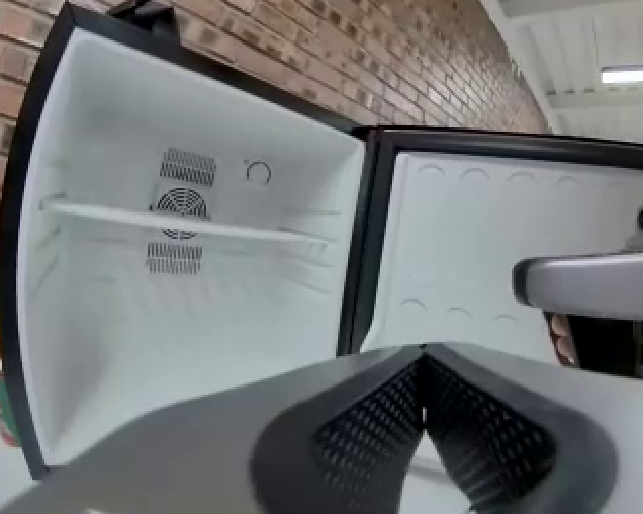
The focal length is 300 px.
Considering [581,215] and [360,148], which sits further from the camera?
[360,148]

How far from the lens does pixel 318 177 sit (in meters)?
0.541

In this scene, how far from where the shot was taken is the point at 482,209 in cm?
36.7

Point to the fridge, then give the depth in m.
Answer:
[182,308], 0.461 m

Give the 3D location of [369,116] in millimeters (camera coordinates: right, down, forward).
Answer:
(117, -378, 761)

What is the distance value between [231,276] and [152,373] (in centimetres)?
18.1

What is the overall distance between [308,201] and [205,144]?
0.195 metres

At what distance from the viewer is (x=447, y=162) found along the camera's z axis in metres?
0.392

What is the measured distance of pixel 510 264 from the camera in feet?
1.147

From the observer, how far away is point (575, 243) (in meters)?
0.297

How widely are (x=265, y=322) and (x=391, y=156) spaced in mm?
345

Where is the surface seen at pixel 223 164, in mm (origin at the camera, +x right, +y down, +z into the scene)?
(-149, -130, 446)

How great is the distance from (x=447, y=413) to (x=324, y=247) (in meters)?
0.493

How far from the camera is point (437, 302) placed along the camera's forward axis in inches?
16.15

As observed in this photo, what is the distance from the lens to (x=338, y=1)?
2.002 feet

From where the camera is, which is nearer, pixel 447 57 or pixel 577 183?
pixel 577 183

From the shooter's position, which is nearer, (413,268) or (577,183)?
(577,183)

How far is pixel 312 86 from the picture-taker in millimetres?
643
